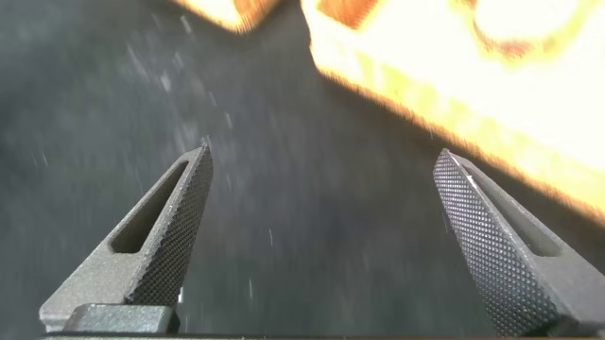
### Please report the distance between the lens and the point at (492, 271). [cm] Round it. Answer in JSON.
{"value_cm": 9}

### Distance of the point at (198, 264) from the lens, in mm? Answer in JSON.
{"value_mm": 298}

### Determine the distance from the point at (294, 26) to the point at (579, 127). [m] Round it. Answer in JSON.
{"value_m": 0.30}

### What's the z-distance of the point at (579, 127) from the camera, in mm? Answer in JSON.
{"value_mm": 272}

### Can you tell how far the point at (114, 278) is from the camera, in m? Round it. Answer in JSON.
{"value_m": 0.07}

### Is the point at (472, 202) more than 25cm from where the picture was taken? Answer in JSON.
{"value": false}

